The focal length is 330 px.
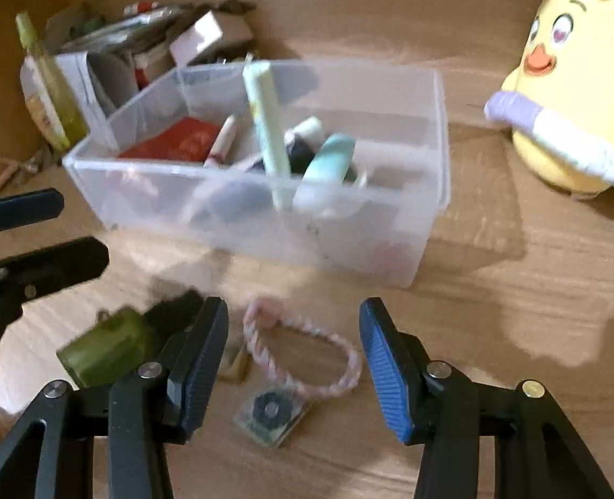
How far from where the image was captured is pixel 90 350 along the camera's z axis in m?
0.134

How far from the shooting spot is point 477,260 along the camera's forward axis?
19.7 cm

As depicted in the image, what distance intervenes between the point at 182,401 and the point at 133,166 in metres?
0.160

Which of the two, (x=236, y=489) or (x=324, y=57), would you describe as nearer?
(x=236, y=489)

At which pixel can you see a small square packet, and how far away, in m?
[271,412], 0.142 m

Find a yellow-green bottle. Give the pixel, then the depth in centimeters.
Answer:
[50, 83], 27.3 centimeters

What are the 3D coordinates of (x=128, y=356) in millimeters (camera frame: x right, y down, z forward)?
(-87, 55, 141)

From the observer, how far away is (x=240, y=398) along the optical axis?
6.29 inches

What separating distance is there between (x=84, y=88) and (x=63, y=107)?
0.218 ft

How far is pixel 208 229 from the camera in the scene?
0.693 feet

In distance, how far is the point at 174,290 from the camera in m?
0.209

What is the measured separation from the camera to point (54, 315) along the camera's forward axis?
0.655ft

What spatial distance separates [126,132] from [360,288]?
9.13 inches

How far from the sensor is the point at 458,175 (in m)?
0.250

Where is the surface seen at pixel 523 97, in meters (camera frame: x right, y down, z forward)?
(0.157, -0.104, 0.181)

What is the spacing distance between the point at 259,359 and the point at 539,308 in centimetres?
16.8

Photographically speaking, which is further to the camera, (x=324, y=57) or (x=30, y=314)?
(x=324, y=57)

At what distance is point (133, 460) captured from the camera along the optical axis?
0.151ft

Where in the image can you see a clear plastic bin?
[426, 190]

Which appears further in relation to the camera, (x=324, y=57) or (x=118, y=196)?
(x=324, y=57)

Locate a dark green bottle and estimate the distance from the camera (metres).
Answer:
[106, 346], 0.137 metres
